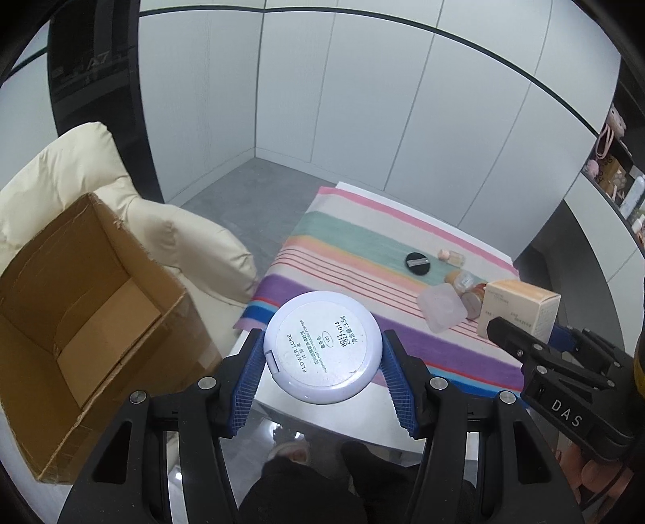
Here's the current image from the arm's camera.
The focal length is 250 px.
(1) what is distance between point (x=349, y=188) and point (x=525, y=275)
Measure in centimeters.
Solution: The distance is about 145.6cm.
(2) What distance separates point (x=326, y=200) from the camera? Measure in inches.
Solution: It's roughly 22.1in from the lens.
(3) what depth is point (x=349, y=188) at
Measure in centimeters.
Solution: Looks like 60.8cm.
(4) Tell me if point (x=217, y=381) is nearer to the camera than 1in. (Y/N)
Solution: N.
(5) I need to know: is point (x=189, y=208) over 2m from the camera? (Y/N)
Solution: N.
